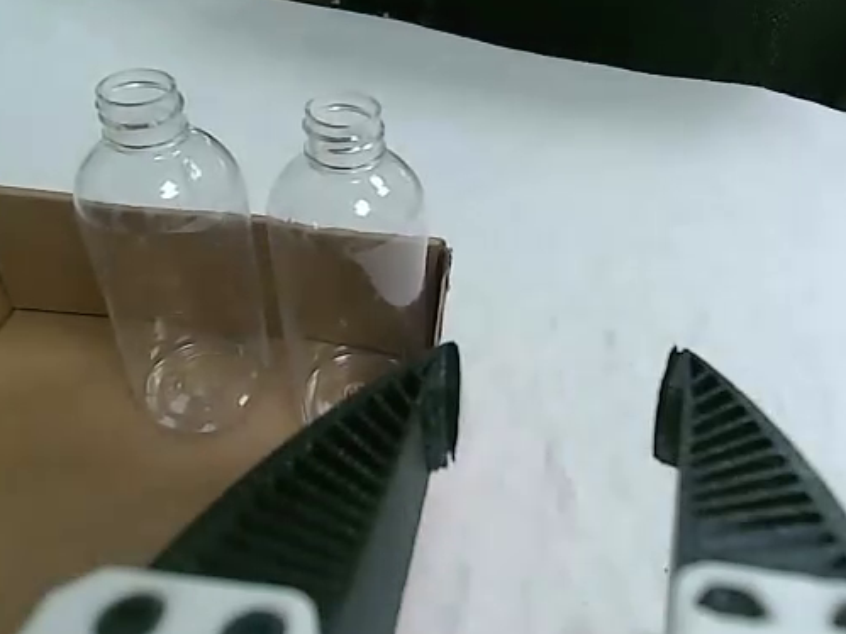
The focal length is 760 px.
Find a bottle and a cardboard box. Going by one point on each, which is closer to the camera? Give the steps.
Bottle: at (160, 190), depth ≈ 18.6 cm
Cardboard box: at (70, 483), depth ≈ 22.1 cm
Compare the depths: 18.6 < 22.1
Closer to the camera: bottle
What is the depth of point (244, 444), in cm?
23.7
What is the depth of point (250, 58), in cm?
42.0
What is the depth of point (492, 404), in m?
0.26
